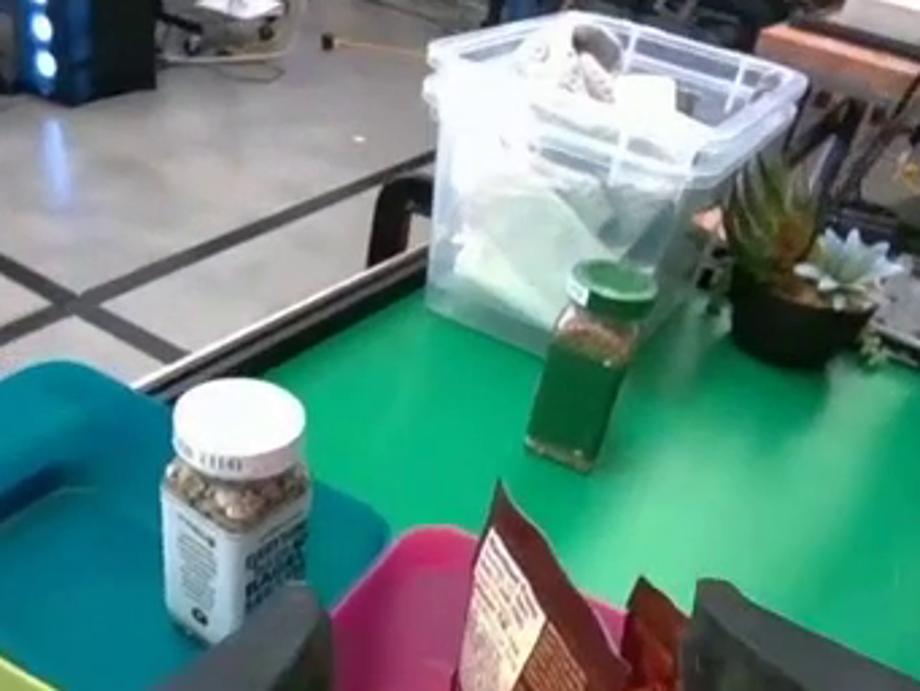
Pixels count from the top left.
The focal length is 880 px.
### If every pixel's y is replaced by the image height minus y, which side of the dark green jar at pixel (611, 292) does the white-capped jar at pixel (238, 492) land on, left or right?
A) right
B) left
B

### In a swap of the dark green jar at pixel (611, 292) and the white-capped jar at pixel (238, 492), is the white-capped jar at pixel (238, 492)'s trip across the image toward the right or left?
A) right
B) left
A

### Starting at the camera, which would the arm touch after the shorter straight move, the dark green jar at pixel (611, 292) or the reddish-brown packet at pixel (538, 676)?
A) the dark green jar
B) the reddish-brown packet
B

### Cutting away the image from the bottom up, is the dark green jar at pixel (611, 292) gone before the white-capped jar at pixel (238, 492)?
A) yes
B) no
B

